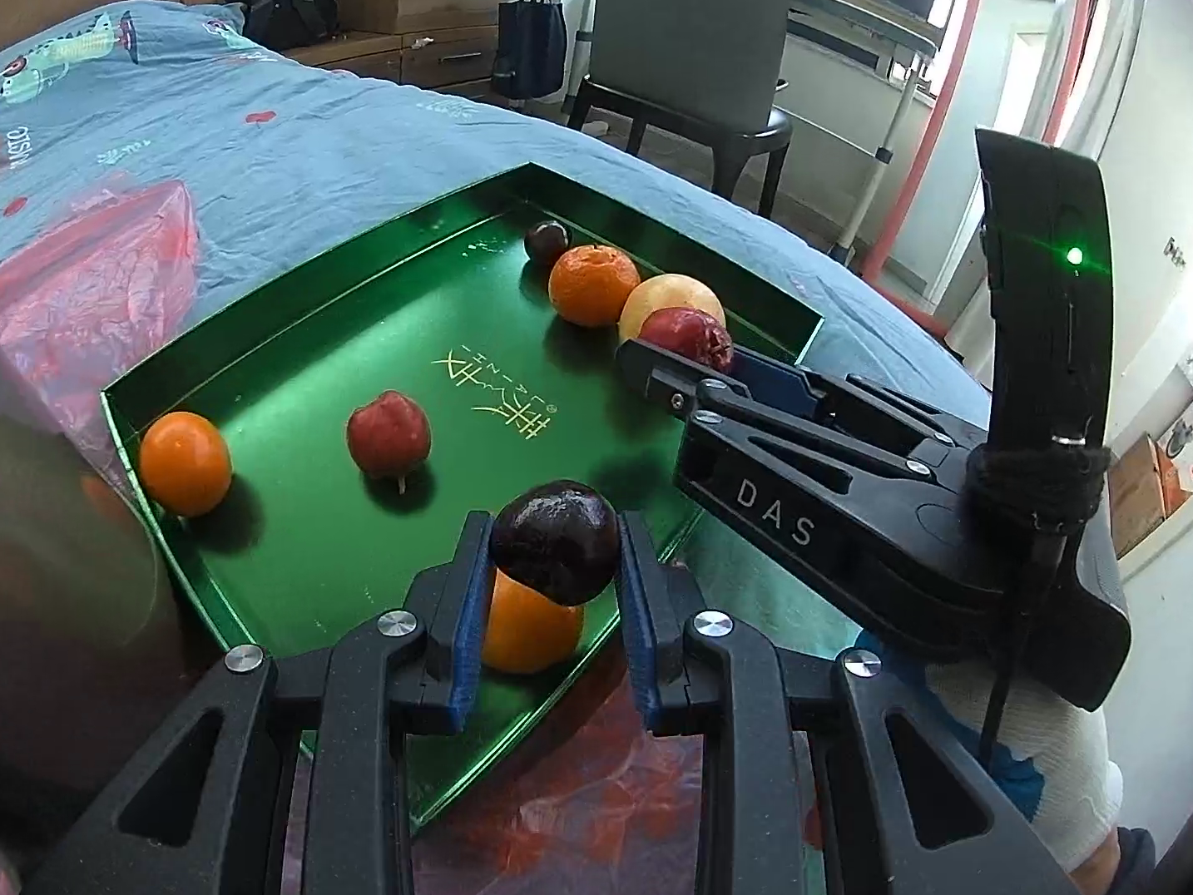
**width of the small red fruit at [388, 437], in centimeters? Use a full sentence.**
The real-world width of the small red fruit at [388, 437] is close to 3.2cm.

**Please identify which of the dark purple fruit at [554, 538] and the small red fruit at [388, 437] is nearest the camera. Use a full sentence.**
Weighing the dark purple fruit at [554, 538] against the small red fruit at [388, 437] for camera distance, the nearer is the dark purple fruit.

